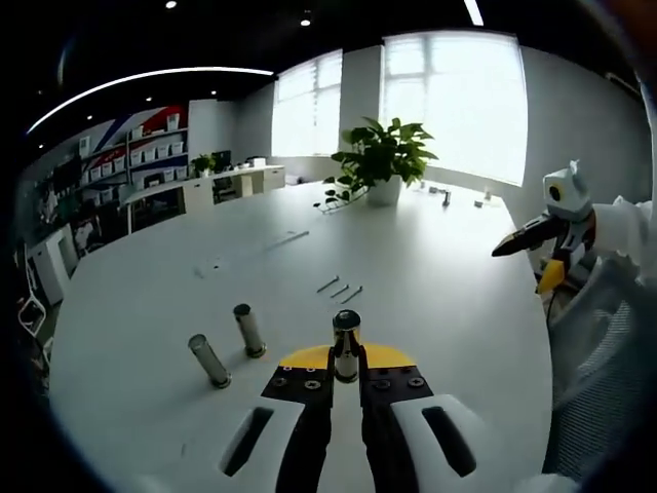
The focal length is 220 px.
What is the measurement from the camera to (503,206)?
1.139 metres

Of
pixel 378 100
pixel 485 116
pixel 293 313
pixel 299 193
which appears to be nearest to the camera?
pixel 293 313

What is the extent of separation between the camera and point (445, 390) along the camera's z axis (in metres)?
0.176

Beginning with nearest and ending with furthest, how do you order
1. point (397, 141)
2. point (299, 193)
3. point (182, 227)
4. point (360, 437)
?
point (360, 437) → point (182, 227) → point (397, 141) → point (299, 193)

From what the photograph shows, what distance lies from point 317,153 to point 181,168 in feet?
11.095

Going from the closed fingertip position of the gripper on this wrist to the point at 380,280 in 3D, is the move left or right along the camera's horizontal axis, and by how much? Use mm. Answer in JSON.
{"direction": "right", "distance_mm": 62}

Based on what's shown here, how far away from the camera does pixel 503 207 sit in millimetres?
1093

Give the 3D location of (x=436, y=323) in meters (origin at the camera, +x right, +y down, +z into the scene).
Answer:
(0.132, 0.099, 0.273)

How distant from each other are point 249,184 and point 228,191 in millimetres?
835

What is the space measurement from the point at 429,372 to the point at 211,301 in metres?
0.322

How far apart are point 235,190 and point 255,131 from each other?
1.607m

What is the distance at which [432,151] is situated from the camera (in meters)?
2.180

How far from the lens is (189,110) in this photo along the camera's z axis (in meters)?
3.437

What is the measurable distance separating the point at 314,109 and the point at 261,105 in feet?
5.803

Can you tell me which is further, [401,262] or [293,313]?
[401,262]

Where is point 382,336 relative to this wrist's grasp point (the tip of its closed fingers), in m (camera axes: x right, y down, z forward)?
(0.047, 0.047, 0.139)

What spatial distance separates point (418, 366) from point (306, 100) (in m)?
4.029

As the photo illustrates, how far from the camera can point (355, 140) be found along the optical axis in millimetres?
764

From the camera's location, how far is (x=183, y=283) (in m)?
0.327

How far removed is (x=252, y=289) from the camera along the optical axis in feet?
1.093

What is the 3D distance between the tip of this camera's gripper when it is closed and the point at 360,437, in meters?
0.107

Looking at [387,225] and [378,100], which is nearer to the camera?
[387,225]

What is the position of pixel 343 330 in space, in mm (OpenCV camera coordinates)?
(1, 38, 101)

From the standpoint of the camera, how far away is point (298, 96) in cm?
315.4

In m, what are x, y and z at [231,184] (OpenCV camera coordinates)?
(-2.224, -1.352, 3.847)

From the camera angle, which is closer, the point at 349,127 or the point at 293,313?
the point at 293,313

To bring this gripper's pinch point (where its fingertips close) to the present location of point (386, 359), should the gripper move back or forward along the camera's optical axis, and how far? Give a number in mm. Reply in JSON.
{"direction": "back", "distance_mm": 26}
